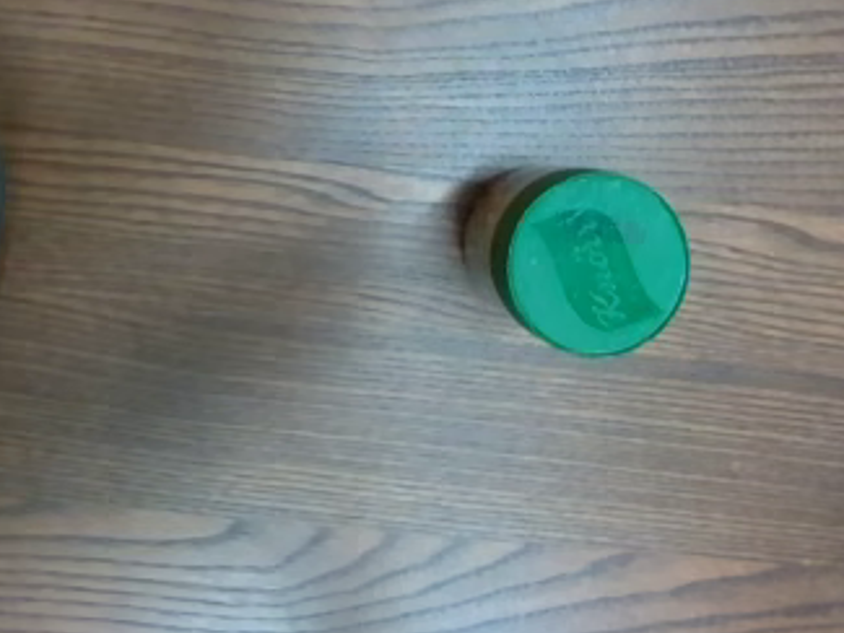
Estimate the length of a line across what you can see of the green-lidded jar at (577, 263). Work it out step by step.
True size ≈ 6.4 cm
Edge pixels: (577, 169), (577, 354)
Size in the image = 354 − 169 = 185 px
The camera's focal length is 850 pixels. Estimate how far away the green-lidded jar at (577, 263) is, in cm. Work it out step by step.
Distance = focal length × true size ÷ size in the image = 850 × 6.4 ÷ 185 = 29.4 cm
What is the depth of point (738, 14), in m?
0.378
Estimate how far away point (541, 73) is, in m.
0.374
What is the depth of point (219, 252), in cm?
36.9
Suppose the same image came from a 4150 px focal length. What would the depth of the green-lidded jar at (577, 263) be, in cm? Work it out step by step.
Distance = focal length × true size ÷ size in the image = 4150 × 6.4 ÷ 185 = 143.6 cm
